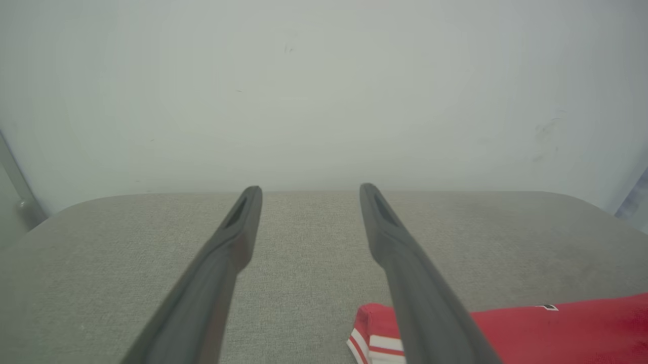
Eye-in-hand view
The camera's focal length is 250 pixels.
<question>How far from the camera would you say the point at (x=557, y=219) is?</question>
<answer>17.6 inches</answer>
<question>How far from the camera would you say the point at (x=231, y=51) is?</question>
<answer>20.5 inches</answer>
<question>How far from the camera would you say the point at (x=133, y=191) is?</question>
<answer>25.0 inches</answer>
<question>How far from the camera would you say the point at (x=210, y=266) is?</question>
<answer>2.6 inches</answer>
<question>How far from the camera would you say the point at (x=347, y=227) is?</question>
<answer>15.1 inches</answer>
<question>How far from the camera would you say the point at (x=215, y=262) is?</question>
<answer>2.7 inches</answer>
